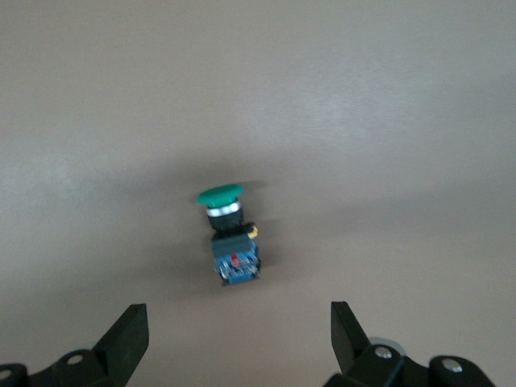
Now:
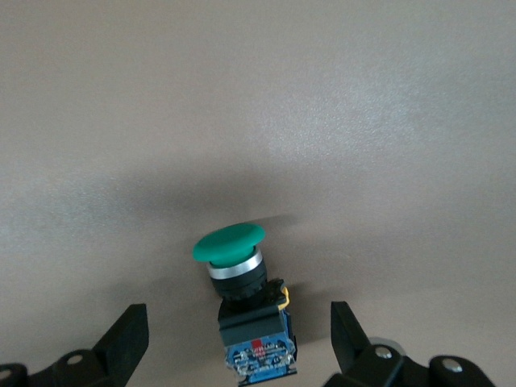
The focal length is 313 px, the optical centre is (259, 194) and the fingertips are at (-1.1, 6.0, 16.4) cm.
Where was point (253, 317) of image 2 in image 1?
[233, 240]
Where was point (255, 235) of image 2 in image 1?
[237, 190]
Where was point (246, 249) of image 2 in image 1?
[230, 198]
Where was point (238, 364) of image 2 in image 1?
[222, 271]
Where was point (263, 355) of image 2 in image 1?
[238, 266]
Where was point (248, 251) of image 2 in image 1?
[232, 199]
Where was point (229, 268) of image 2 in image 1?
[219, 209]
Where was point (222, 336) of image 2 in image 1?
[213, 252]
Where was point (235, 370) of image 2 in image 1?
[220, 275]
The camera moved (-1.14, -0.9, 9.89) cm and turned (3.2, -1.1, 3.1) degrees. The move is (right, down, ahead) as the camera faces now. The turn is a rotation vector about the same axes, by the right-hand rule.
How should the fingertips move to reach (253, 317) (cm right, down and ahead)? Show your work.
In image 1: (233, 240)
Lens distortion: small
Without the rotation = (233, 240) rotated by (-3.2, 1.1, -3.1) degrees = (242, 259)
Disparity in y = 259 - 317 = -58 px
Pixels from centre = 259 - 194 = 65 px
Depth = (focal length · move down - pixels from centre · move ahead) / disparity = (313 · (-0.9) - 65 · 9.89) / (-58) = (-281.7 - 642.85) / (-58) = -924.55 / (-58) = 15.9 cm
Right of the camera = (x - centre x) · depth / focal length = (253 - 259) · 15.9 / 313 = -0.3 cm
Down from the camera = (y - centre y) · depth / focal length = (317 - 194) · 15.9 / 313 = 6.2 cm
Offset = (right, down, depth) - fingertips = (-0.3, 6.2, 15.9) - (-1.1, 6.0, 16.4) = (0.8, 0.2, -0.5) cm
Between the fingers? yes
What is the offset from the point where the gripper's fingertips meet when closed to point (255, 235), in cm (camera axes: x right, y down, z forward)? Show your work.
In image 1: (237, 190)
Lens distortion: small
Without the rotation = (237, 190) rotated by (-3.2, 1.1, -3.1) degrees = (243, 209)
Disparity in y = 209 - 235 = -26 px
Pixels from centre = 209 - 194 = 15 px
Depth = (focal length · move down - pixels from centre · move ahead) / disparity = (313 · (-0.9) - 15 · 9.89) / (-26) = (-281.7 - 148.35) / (-26) = -430.05 / (-26) = 16.5 cm
Right of the camera = (x - centre x) · depth / focal length = (255 - 259) · 16.5 / 313 = -0.2 cm
Down from the camera = (y - centre y) · depth / focal length = (235 - 194) · 16.5 / 313 = 2.2 cm
Offset = (right, down, depth) - fingertips = (-0.2, 2.2, 16.5) - (-1.1, 6.0, 16.4) = (0.9, -3.8, 0.1) cm
Between the fingers? no
